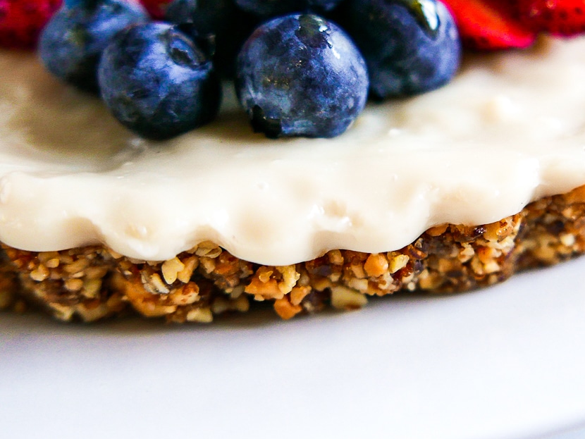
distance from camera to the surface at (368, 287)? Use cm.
15.7
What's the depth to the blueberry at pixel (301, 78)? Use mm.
153
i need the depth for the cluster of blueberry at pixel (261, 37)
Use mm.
155
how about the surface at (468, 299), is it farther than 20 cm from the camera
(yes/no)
No
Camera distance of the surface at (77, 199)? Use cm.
15.0
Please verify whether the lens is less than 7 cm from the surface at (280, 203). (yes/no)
No
